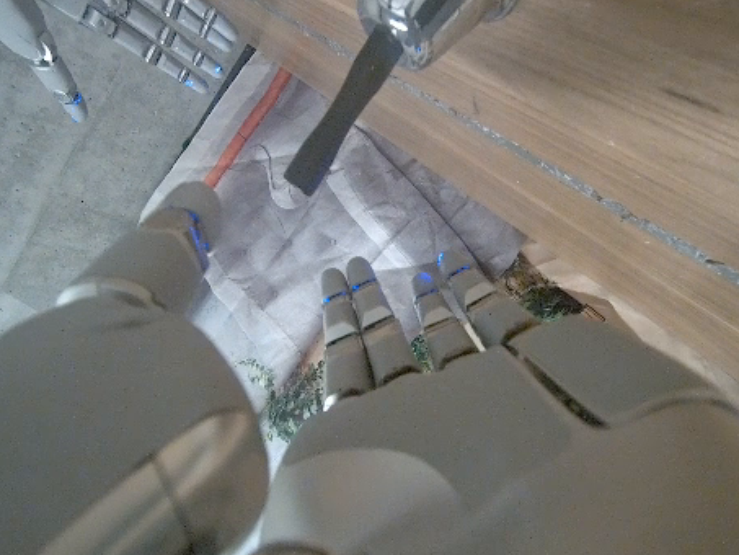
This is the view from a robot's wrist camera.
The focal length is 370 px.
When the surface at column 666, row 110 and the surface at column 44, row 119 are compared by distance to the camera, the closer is the surface at column 666, row 110.
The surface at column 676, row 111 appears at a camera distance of 15 cm.
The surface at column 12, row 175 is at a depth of 76 cm.
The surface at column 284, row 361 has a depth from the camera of 72 cm.
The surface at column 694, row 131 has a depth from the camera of 15 cm.
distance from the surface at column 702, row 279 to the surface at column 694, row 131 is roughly 17 cm
